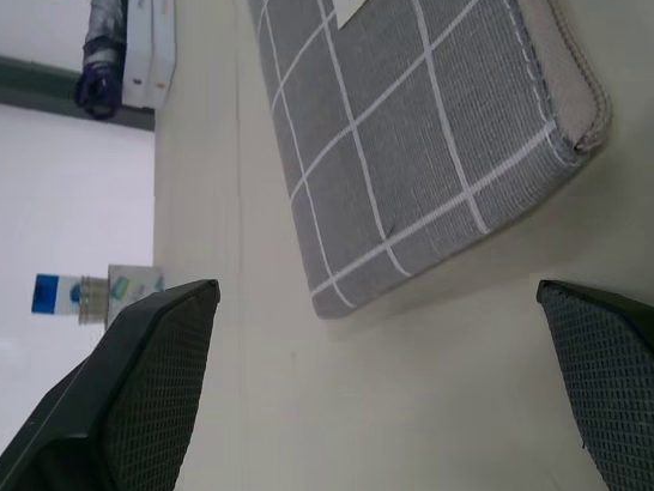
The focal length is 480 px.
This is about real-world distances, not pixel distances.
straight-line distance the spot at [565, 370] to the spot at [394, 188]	6.3 centimetres
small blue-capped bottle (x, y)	[56, 294]
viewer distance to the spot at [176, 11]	58.8 centimetres
